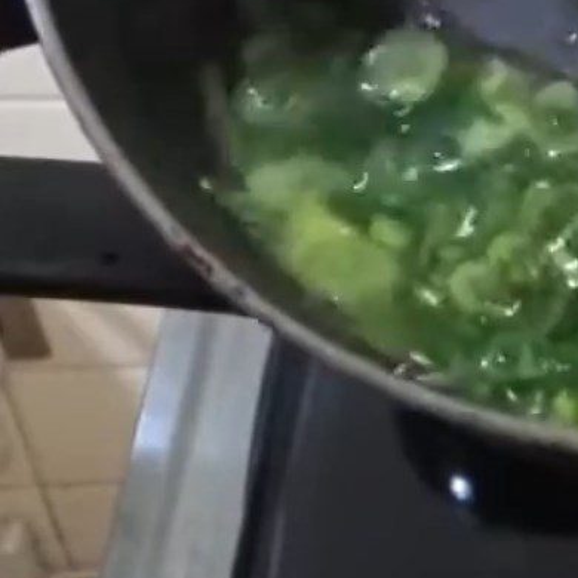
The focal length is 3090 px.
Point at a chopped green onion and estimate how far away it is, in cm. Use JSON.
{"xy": [403, 67], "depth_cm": 53.3}
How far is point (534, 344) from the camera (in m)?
0.502
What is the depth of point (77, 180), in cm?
58.0
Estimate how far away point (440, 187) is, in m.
0.522
